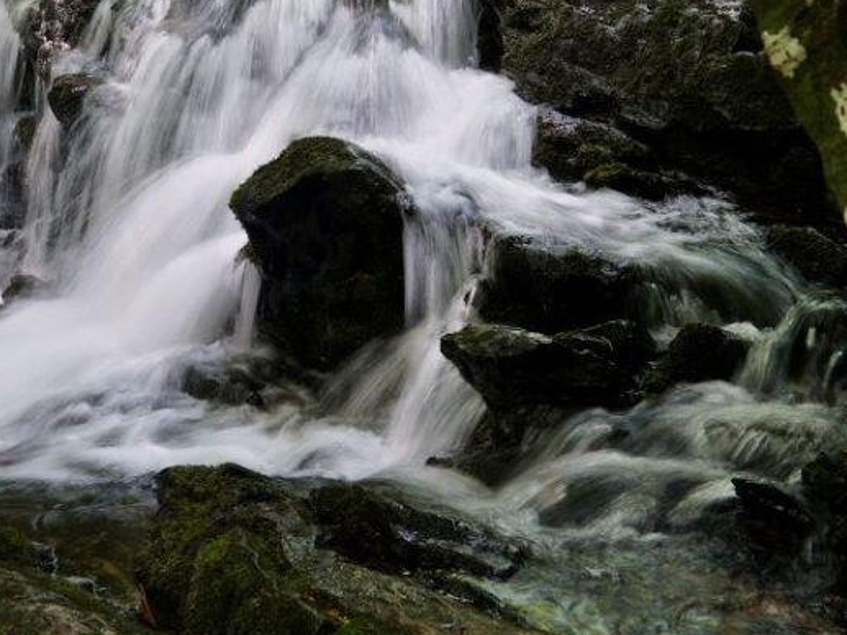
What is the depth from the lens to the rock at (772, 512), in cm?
365.6
